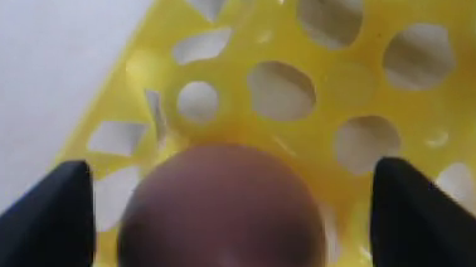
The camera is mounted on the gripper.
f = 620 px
what sideways move puts the gripper in line with the brown egg? A rough figure will do. Write numbers in words. left two millimetres
